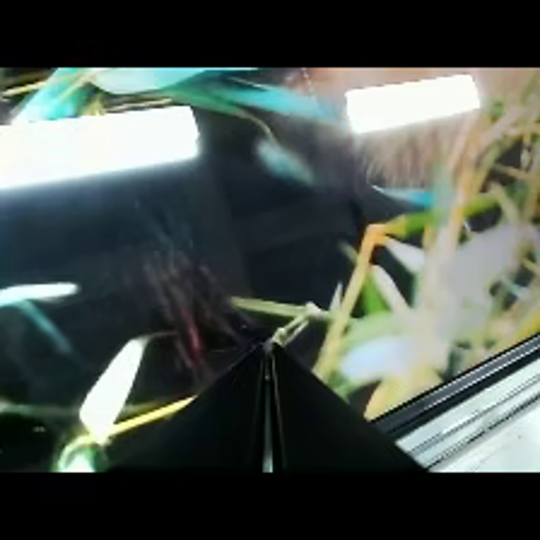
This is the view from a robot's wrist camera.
Which has the larger distance to the camera, pixel (87, 336) or pixel (304, 326)? pixel (304, 326)
From the camera's point of view, which is nearer: pixel (63, 394) or pixel (215, 336)? pixel (63, 394)
So how far is pixel (304, 326) from pixel (215, 336), in cm? No need to be exact. Just the number. 9
